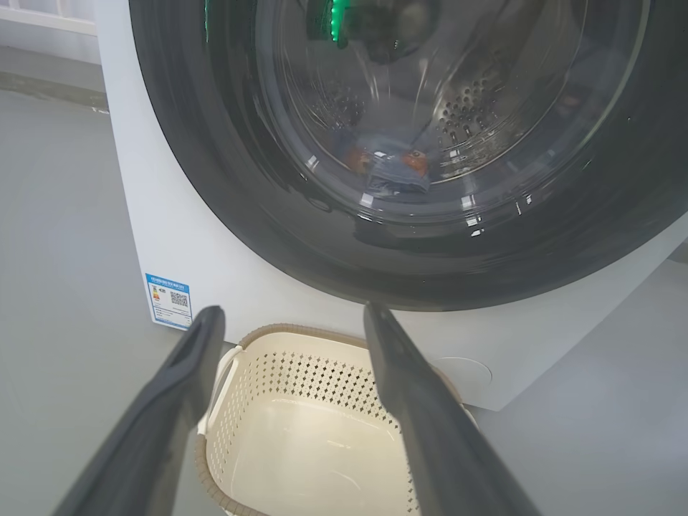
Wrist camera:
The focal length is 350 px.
Which of the basket @ (304, 387) and point (464, 216) is the camera farther from?
=> the basket @ (304, 387)
Answer this for the image: point (448, 324) closer to the camera than the washing machine door @ (248, 180)? (yes/no)
=> no
depth of point (89, 352)
Roughly is fine.
=> 0.48 meters
camera to point (99, 284) longer than camera to point (58, 441)? (yes/no)
=> yes
Camera-to-point (169, 168) range? Roughly is fine.
=> 0.34 meters
Point (683, 174) is how far from the camera? Roughly is fine.
=> 0.28 meters
